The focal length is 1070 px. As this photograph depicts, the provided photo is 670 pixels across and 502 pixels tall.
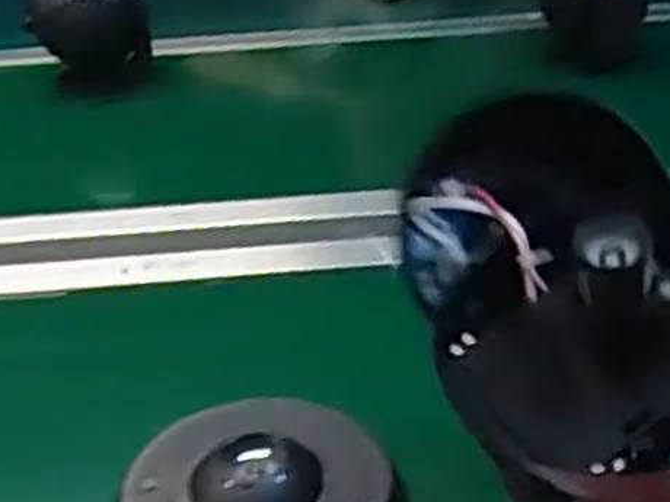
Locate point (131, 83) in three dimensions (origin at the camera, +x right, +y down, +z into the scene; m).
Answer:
(-0.223, -0.183, 1.186)

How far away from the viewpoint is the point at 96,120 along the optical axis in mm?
1104

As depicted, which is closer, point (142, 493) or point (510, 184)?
point (142, 493)

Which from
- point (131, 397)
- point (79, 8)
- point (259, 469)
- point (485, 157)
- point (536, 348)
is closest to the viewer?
point (536, 348)

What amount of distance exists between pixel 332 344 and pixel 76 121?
19.81 inches

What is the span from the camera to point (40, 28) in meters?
1.066

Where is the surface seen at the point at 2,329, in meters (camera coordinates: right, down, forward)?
(-0.213, 0.050, 0.682)

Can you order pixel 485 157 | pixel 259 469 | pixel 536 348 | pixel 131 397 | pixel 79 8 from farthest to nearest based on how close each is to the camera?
pixel 79 8 > pixel 131 397 > pixel 485 157 > pixel 259 469 > pixel 536 348

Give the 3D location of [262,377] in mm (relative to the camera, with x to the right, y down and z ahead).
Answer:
(-47, 83, 693)

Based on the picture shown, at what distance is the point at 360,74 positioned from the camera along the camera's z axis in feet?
5.608

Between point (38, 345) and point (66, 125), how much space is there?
447mm

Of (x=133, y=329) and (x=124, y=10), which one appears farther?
(x=124, y=10)

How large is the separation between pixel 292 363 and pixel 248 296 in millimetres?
55

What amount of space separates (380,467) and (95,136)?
2.490ft

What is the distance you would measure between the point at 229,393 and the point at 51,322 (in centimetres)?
12.4

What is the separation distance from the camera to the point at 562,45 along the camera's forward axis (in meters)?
1.102

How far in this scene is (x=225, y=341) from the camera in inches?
27.55

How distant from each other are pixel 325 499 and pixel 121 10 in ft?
2.508

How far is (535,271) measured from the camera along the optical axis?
0.383 m

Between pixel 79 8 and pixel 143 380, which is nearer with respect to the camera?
pixel 143 380

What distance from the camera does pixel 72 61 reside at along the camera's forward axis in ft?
3.545

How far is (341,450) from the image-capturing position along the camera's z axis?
1.360ft

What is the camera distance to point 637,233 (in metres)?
0.322
